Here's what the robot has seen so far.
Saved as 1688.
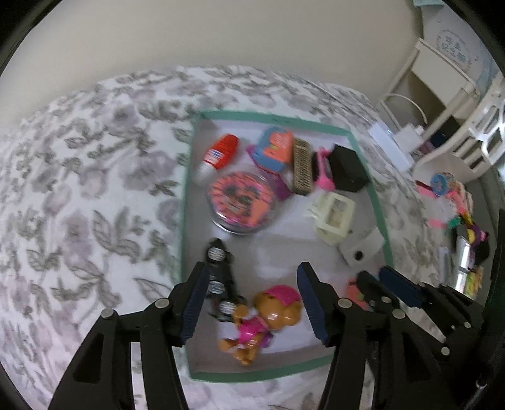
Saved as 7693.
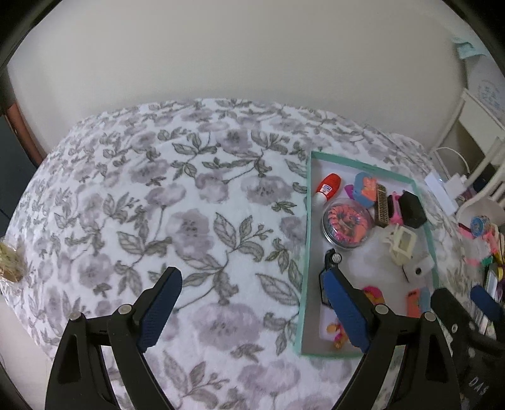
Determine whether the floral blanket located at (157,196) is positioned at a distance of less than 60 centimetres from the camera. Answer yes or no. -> Yes.
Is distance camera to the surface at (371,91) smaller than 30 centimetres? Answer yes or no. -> No.
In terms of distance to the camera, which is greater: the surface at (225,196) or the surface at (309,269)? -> surface at (225,196)
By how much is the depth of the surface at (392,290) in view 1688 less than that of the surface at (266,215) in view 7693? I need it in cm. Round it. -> 14
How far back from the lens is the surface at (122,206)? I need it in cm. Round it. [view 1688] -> 18
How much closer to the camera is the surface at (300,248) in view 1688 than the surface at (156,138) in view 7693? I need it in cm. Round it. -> 16
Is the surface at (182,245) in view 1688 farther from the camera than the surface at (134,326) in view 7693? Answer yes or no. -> Yes.
